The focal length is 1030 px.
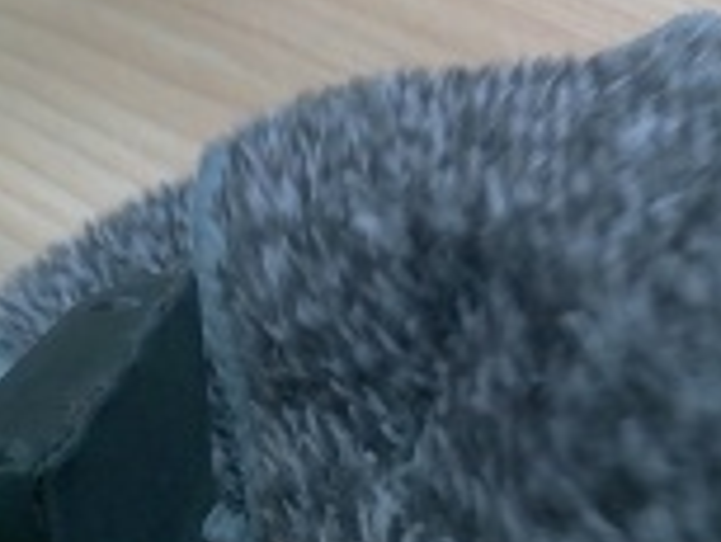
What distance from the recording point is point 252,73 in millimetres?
202

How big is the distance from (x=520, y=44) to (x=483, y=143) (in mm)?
112

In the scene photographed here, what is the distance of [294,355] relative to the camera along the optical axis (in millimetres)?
96

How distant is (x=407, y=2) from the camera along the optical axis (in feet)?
0.696

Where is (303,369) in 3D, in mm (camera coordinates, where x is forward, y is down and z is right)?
(96, 9, -5)

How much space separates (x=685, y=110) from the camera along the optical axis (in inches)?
3.69

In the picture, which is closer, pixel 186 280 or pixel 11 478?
pixel 11 478

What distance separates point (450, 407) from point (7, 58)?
15.4 centimetres

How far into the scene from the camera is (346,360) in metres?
0.094

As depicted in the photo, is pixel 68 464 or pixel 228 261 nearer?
pixel 68 464

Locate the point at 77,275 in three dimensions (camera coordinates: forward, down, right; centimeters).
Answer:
(11.8, 0.1, -3.1)

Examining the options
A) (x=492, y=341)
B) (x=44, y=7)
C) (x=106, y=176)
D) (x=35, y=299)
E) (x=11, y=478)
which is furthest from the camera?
(x=44, y=7)

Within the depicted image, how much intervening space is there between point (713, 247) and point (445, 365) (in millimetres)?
25

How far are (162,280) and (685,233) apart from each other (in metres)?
0.047

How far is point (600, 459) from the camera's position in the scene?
0.079 m

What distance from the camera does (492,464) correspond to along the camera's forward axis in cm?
8.3

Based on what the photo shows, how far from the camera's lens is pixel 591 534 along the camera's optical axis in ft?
0.253
